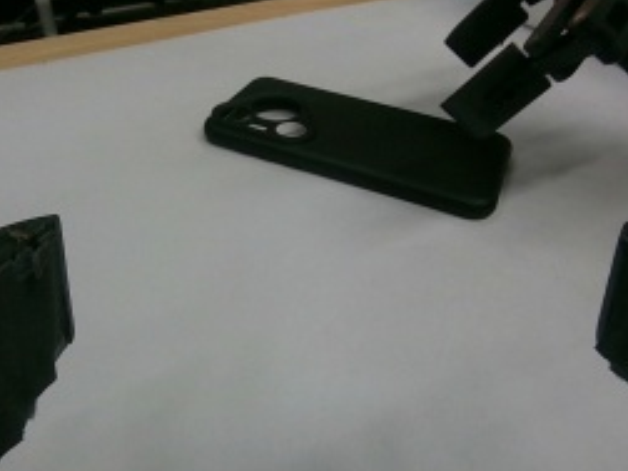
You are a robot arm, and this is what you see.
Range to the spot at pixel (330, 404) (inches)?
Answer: Approximately 7.4 in.
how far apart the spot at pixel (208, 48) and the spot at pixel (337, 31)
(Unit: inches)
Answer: They're about 4.3 in apart.
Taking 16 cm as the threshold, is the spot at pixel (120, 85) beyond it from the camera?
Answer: Yep
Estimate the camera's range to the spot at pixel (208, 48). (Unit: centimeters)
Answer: Around 40.2 cm.
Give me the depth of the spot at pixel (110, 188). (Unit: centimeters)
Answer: Somewhere near 26.8 cm.
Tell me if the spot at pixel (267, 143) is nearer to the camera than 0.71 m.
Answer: Yep
